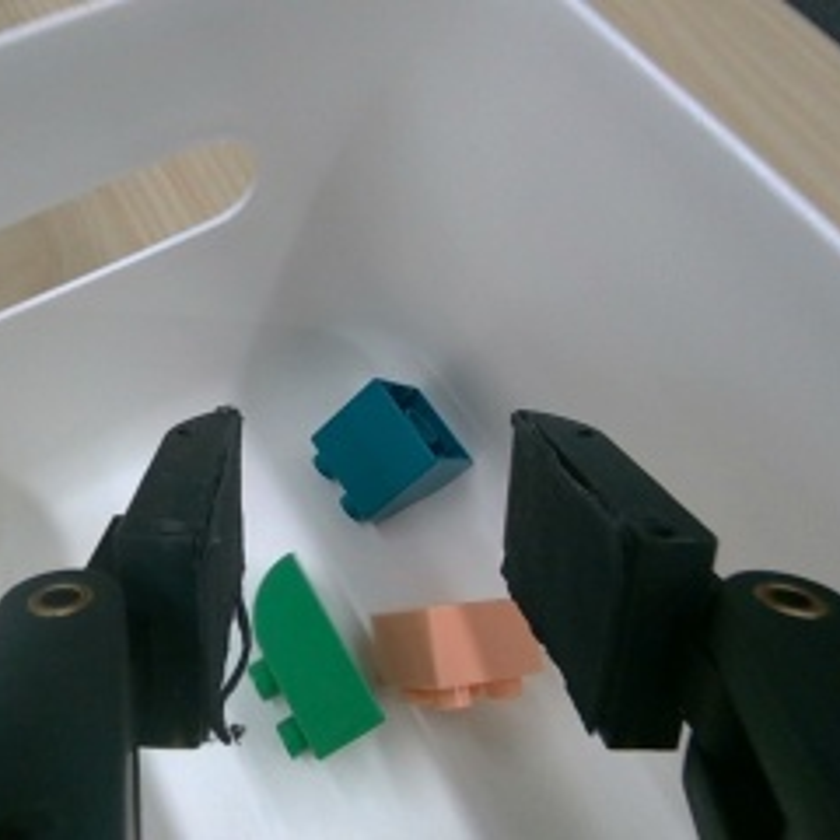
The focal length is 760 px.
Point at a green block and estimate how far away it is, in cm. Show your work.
Pixel: (316, 652)
Edges: (260, 586), (349, 741)
Size in the image = sqrt((349 - 260)^2 + (741 - 586)^2) = 179 px
True size: about 4.7 cm
Depth = focal length * true size / size in the image = 760 * 4.7 / 179 = 20.0 cm
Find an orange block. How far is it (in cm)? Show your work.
Pixel: (453, 652)
Edges: (449, 603), (464, 704)
Size in the image = sqrt((464 - 449)^2 + (704 - 603)^2) = 102 px
True size: about 2.5 cm
Depth = focal length * true size / size in the image = 760 * 2.5 / 102 = 18.6 cm
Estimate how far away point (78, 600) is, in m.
0.066
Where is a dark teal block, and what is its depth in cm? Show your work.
Pixel: (393, 453)
Edges: (334, 482), (436, 414)
Size in the image = sqrt((436 - 334)^2 + (482 - 414)^2) = 123 px
True size: about 3.7 cm
Depth = focal length * true size / size in the image = 760 * 3.7 / 123 = 22.9 cm
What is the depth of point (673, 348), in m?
0.145
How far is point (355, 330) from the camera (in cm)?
23.9
